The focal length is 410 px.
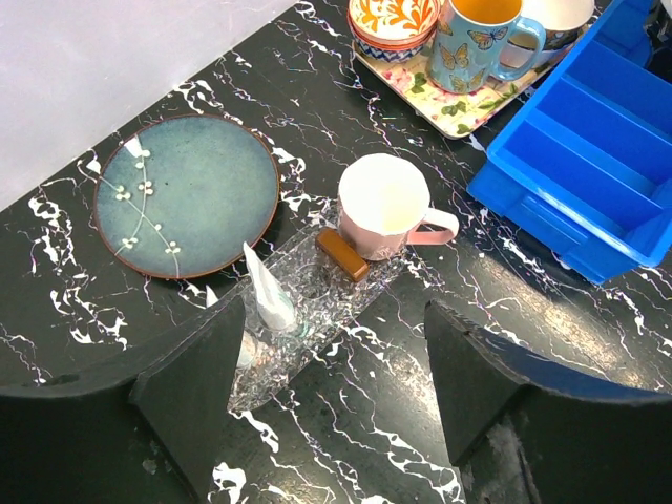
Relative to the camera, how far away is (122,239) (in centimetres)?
45.6

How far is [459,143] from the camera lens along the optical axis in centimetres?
53.3

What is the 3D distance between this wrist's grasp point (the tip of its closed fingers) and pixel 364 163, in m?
0.258

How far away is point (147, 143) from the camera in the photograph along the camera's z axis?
19.64 inches

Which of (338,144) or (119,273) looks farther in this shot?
(338,144)

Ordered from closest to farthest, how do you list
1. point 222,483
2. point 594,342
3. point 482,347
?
point 482,347, point 222,483, point 594,342

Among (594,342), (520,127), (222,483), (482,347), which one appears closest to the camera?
(482,347)

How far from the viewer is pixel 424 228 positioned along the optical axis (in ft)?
1.613

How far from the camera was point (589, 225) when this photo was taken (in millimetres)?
400

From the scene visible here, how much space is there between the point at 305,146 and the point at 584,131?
0.363m

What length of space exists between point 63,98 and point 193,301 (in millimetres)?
267

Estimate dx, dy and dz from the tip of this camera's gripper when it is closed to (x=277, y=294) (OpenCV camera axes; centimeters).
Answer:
(-4.7, 1.2, 18.4)

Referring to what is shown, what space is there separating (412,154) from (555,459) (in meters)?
0.495

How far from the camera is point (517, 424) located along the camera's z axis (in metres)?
0.073

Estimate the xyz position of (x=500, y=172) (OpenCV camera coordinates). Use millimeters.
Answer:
(175, -90, 439)

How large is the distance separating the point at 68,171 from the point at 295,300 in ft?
1.152

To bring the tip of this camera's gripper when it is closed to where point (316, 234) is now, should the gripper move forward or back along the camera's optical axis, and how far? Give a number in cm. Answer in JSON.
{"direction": "forward", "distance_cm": 25.9}

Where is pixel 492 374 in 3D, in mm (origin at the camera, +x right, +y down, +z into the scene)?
(32, 24, 84)

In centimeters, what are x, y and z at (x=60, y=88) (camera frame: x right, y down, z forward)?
(-30.0, -18.1, 43.8)

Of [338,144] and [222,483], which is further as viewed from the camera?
[338,144]

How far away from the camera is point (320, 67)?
0.570 metres

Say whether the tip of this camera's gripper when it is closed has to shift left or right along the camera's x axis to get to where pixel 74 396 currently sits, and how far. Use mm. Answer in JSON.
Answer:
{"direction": "left", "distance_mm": 35}

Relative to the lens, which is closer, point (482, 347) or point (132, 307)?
point (482, 347)

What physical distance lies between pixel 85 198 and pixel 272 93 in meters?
0.272

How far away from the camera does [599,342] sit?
1.478 ft

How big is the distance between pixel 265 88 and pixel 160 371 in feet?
1.773

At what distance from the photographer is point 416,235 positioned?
1.408 feet
